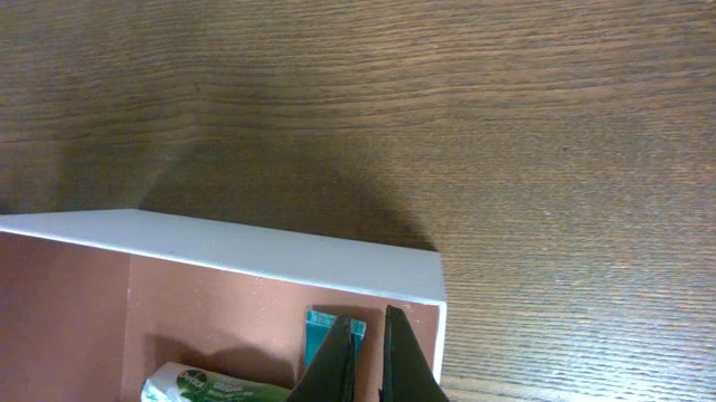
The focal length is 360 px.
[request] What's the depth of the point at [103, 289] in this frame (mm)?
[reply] 216
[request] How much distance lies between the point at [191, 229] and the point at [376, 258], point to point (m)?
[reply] 0.096
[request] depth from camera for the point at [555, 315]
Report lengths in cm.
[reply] 18.2
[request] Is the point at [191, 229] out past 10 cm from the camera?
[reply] Yes.
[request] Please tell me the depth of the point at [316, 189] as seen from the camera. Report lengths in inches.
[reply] 8.1
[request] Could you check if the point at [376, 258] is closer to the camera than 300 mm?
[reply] Yes.
